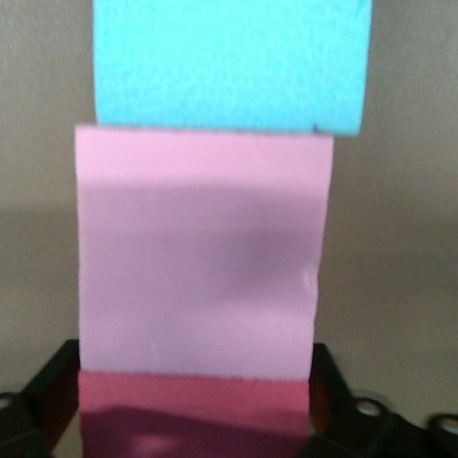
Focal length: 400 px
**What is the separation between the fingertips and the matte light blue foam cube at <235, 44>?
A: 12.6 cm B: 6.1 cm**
A

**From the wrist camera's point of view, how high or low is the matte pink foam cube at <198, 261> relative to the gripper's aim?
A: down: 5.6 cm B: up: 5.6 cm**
B

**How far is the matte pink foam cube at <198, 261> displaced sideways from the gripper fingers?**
right: 0.5 cm

